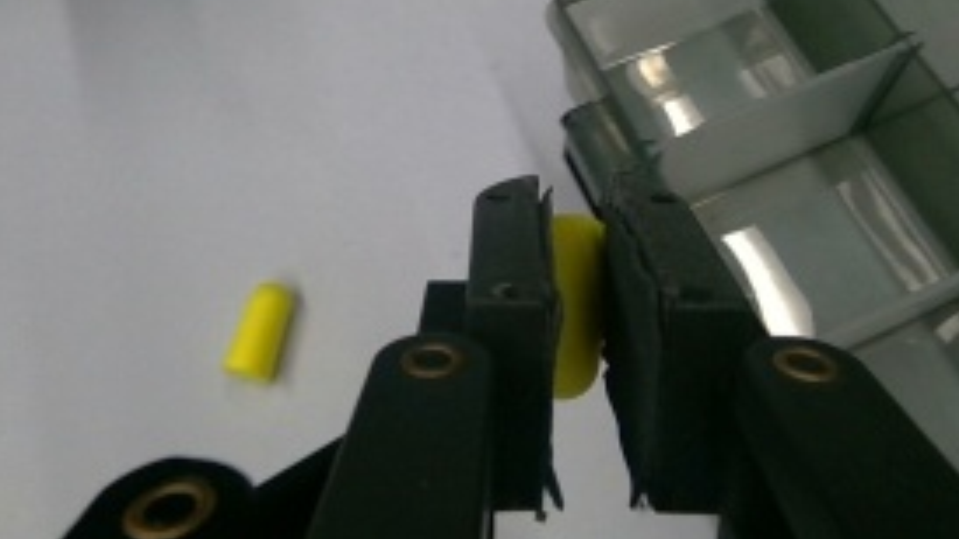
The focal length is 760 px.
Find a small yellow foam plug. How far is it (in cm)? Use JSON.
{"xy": [253, 362], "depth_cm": 18.6}
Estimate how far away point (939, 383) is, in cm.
17.3
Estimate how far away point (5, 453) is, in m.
0.20
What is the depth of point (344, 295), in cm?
20.2
